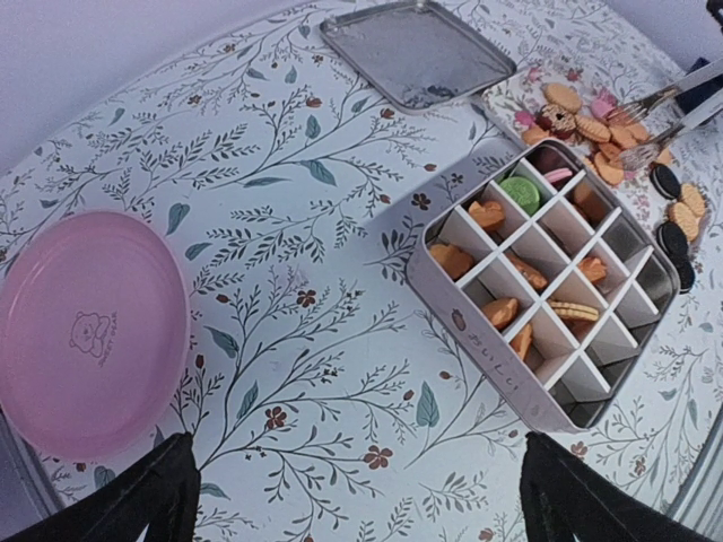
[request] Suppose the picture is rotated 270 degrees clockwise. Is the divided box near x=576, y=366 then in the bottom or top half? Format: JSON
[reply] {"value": "top"}
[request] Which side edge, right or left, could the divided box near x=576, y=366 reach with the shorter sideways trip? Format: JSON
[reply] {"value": "right"}
